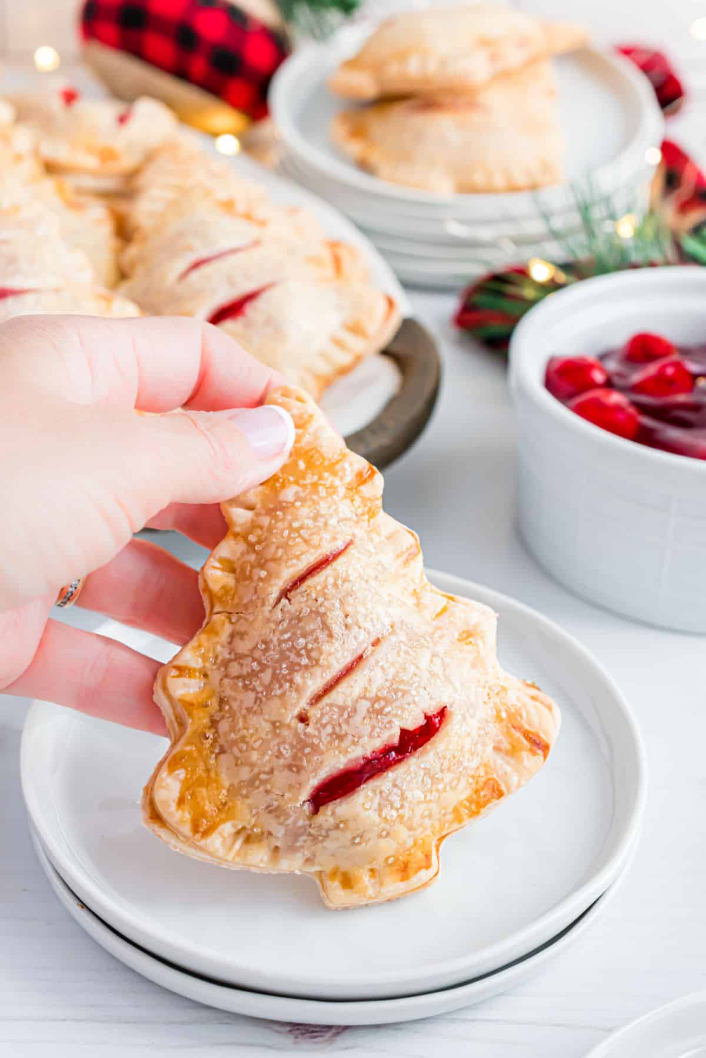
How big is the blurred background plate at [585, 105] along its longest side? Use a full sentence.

The overall length of the blurred background plate at [585, 105] works out to 18.0 centimetres.

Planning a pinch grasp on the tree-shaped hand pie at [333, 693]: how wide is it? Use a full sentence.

In reality, the tree-shaped hand pie at [333, 693] is 8.9 centimetres wide.

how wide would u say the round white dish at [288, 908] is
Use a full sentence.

For the round white dish at [288, 908], the width is 14.4 centimetres.

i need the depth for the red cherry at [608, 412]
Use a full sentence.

The red cherry at [608, 412] appears at a camera distance of 52.3 centimetres.

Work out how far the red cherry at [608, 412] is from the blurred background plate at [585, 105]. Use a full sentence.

The Euclidean distance from the red cherry at [608, 412] to the blurred background plate at [585, 105] measures 33.3 centimetres.

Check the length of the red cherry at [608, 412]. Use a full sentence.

Along its longest axis, the red cherry at [608, 412] measures 2.1 centimetres.

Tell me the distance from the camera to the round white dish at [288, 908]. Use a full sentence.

Looking through the camera, the round white dish at [288, 908] is about 41.5 centimetres away.

